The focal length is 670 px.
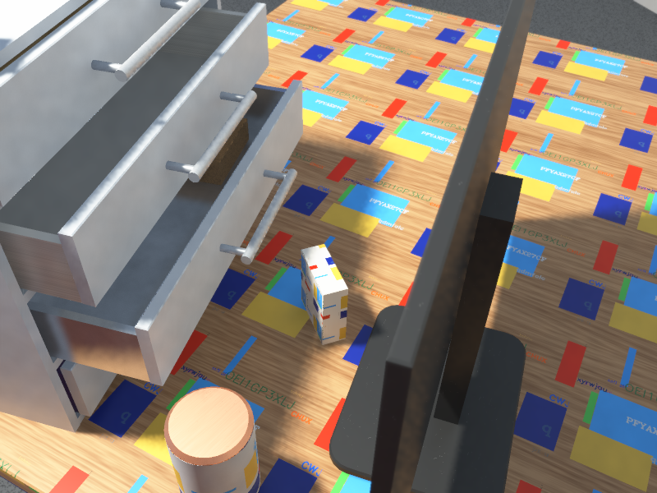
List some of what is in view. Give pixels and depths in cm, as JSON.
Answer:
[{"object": "monitor", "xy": [496, 381], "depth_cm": 70.7}, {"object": "can", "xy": [213, 442], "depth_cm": 53.9}, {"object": "box", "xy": [323, 293], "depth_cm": 69.3}]

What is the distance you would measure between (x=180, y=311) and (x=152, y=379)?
0.063 m

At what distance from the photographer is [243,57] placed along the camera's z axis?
0.731 m

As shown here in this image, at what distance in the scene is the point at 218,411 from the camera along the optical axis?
0.560 metres

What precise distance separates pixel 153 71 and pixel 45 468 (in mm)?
457

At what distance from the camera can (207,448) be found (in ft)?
1.757

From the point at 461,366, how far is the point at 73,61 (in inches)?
16.46

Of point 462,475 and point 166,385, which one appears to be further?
point 166,385

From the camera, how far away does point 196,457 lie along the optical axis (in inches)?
20.86

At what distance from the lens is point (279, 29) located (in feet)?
4.316

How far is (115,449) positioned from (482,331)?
1.221 ft

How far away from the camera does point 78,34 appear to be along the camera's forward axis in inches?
20.58

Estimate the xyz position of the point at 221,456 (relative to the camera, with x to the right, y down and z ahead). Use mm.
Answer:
(-85, 167, 532)

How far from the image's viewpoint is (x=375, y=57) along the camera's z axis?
123.7cm

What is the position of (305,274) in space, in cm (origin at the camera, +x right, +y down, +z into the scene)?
(-2.6, 3.1, 74.9)

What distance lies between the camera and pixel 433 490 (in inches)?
24.35

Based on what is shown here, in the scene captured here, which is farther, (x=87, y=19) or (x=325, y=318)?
(x=325, y=318)

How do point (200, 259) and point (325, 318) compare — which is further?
point (325, 318)
